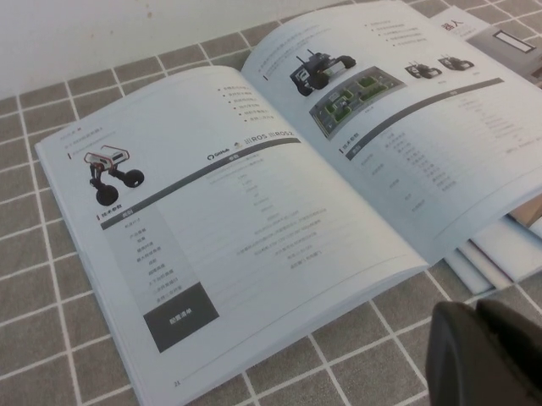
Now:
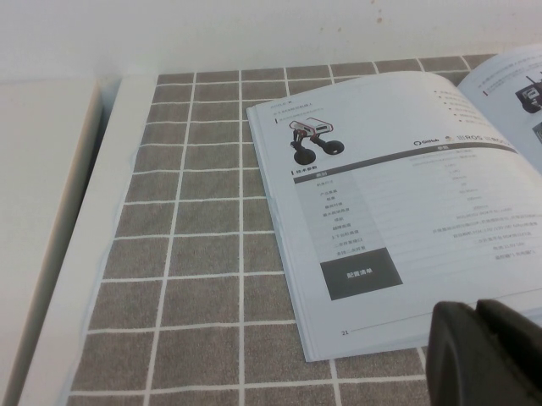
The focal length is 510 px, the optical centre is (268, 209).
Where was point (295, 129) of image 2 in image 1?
[91, 163]
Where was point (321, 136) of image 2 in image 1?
[119, 167]
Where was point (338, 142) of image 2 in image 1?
[137, 171]
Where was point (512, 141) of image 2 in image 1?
[296, 127]
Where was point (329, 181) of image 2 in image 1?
[137, 219]
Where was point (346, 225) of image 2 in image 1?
[161, 266]
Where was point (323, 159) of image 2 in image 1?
[126, 194]
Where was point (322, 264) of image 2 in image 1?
[145, 316]
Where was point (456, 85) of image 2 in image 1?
[240, 70]
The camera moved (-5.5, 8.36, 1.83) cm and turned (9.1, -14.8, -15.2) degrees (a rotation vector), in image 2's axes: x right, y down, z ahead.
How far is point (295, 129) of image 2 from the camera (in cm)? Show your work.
Match in image 1: (91, 163)
Lens distortion: small
With the camera's turn undone = (91, 163) rotated by (-9.1, 14.8, 15.2) degrees = (235, 219)
Shift in y = 219 - 129 = 90 px
Pixels from centre = 219 - 209 = 10 px
Depth = (focal length · move down - pixels from centre · move ahead) / shift = (510 · 8.36 - 10 · 1.83) / 90 = (4263.6 - 18.3) / 90 = 4245.3 / 90 = 47.2 cm
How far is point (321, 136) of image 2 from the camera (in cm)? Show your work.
Match in image 1: (119, 167)
Lens distortion: small
With the camera's turn undone = (119, 167) rotated by (-9.1, 14.8, 15.2) degrees = (259, 229)
Shift in y = 229 - 136 = 93 px
Pixels from centre = 229 - 209 = 20 px
Depth = (focal length · move down - pixels from centre · move ahead) / shift = (510 · 8.36 - 20 · 1.83) / 93 = (4263.6 - 36.6) / 93 = 4227 / 93 = 45.5 cm
